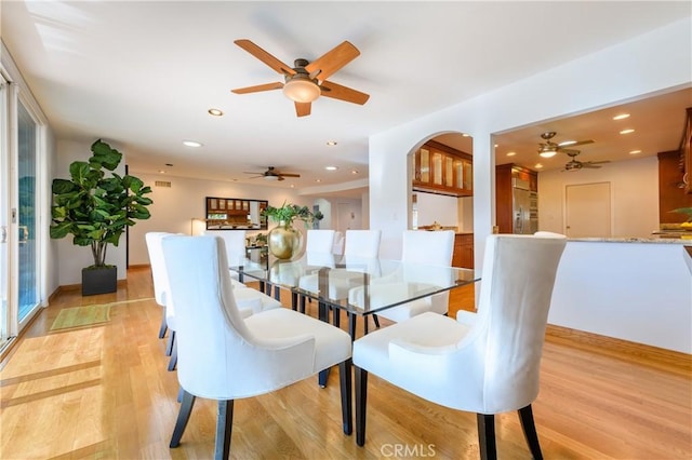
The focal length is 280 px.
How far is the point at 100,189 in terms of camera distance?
155 inches

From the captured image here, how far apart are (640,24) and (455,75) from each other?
1.15 metres

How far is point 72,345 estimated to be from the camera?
7.68 feet

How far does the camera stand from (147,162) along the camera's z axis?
18.8 feet

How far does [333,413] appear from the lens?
59.5 inches

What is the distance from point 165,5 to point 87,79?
1455 mm

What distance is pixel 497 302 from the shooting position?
2.92 feet

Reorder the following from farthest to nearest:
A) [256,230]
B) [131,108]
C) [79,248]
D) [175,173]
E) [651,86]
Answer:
[256,230], [175,173], [79,248], [131,108], [651,86]

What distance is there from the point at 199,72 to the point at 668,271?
3937 mm

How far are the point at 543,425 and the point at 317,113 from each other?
330 cm

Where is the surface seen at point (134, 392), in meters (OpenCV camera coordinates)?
(-1.27, 0.98, 1.69)

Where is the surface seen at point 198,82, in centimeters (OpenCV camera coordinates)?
(-131, -131, 250)

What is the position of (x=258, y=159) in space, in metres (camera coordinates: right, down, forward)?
(-1.70, -1.38, 5.52)

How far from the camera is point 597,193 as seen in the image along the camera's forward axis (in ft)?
19.7

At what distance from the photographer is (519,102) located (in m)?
2.59

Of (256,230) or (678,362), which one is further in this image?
(256,230)

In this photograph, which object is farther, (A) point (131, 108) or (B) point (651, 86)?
(A) point (131, 108)

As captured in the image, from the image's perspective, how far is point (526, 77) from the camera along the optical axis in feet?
8.20

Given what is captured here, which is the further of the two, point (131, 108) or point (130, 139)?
point (130, 139)

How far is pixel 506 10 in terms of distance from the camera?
1.70m

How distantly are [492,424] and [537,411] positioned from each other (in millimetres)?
821

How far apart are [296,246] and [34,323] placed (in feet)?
9.04

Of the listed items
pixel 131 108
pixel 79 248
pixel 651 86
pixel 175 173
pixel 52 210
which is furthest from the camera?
pixel 175 173
